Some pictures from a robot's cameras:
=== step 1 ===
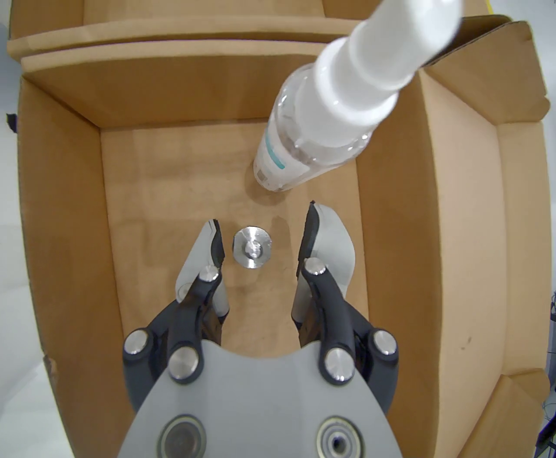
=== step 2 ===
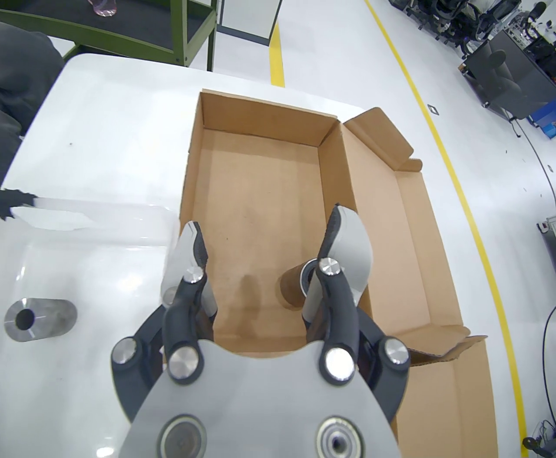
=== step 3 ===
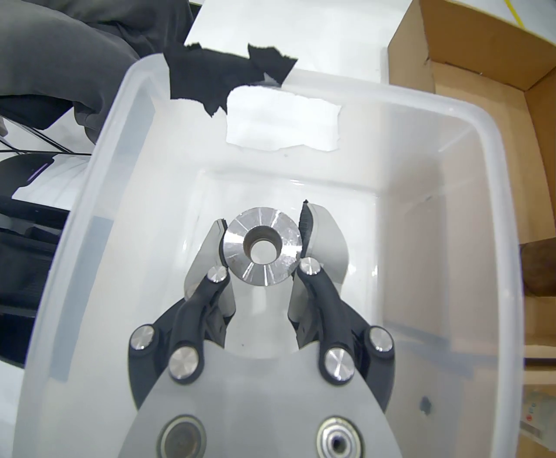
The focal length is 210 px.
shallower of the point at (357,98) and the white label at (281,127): The point at (357,98)
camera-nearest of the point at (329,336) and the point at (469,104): The point at (329,336)
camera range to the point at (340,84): 0.103m
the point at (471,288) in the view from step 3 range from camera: 0.096m
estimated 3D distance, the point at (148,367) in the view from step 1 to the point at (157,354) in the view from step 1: 0.006m
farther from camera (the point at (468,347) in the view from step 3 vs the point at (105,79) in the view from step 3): The point at (105,79) in the view from step 3
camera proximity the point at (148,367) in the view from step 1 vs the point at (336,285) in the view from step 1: The point at (148,367) in the view from step 1
